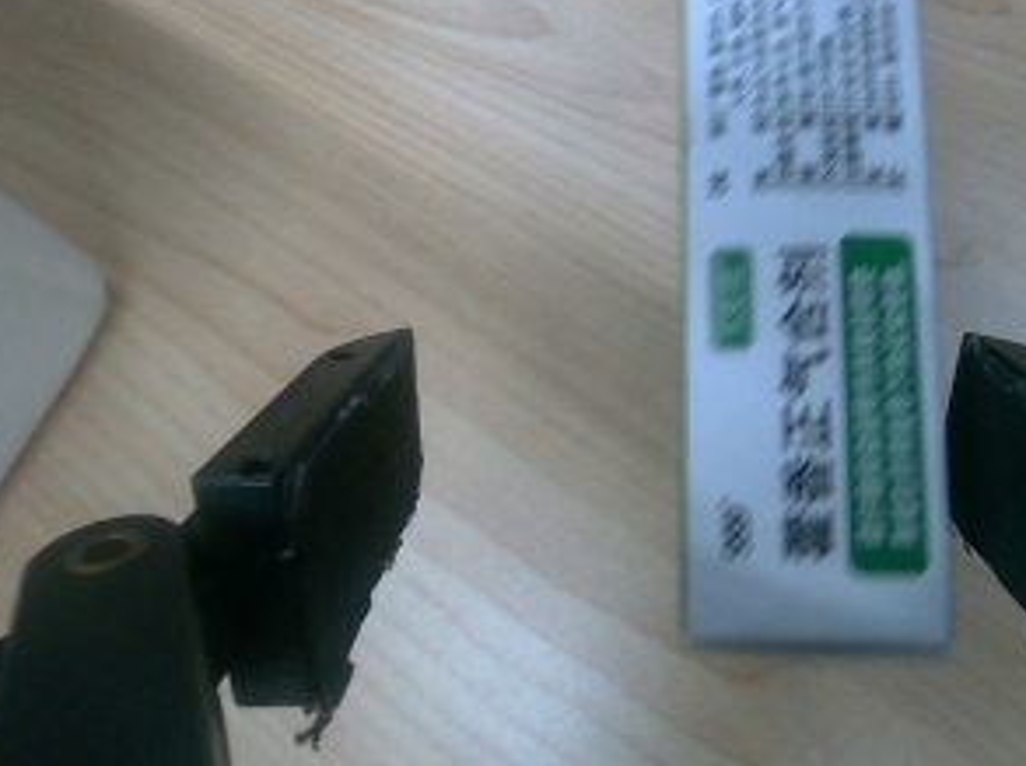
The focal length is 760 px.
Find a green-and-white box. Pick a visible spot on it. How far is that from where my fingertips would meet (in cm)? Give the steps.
Where the fingertips would meet: pixel (664, 390), depth ≈ 11.2 cm
Green-and-white box: pixel (814, 470), depth ≈ 8.0 cm
Forward = object depth − fingertip depth = 8.0 − 11.2 = -3.2 cm
Right of the fingertips ≈ 1.3 cm
Down from the fingertips ≈ 0.7 cm
Total distance = √(forward² + right² + down²) = √((-3.2)² + 1.3² + 0.7²) = 3.5 cm
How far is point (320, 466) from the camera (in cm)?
7.1
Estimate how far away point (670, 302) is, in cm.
18.0
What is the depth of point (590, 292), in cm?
18.3
